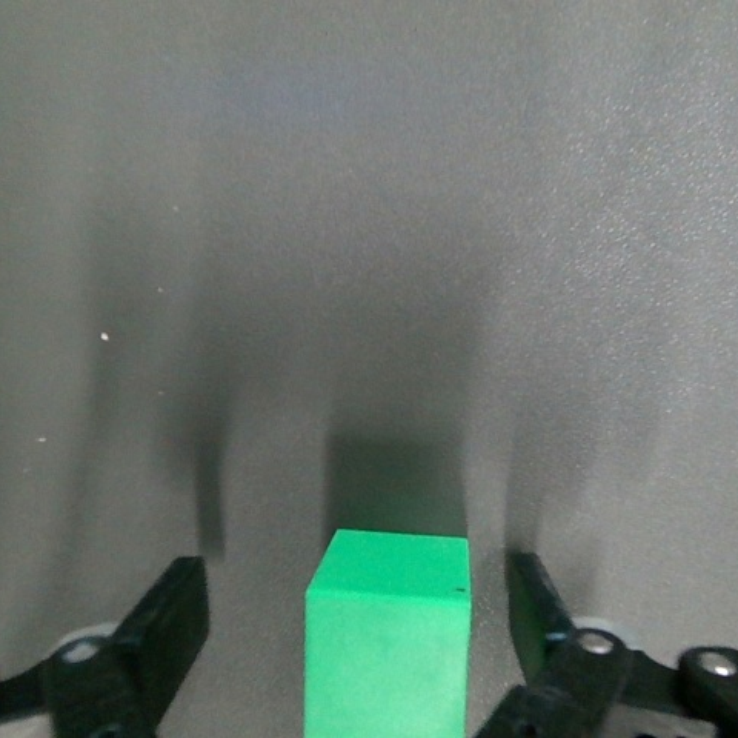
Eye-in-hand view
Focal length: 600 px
**Question:** Point to the green cube, then give the depth in m.
**Answer:** 389,638, 0.118 meters

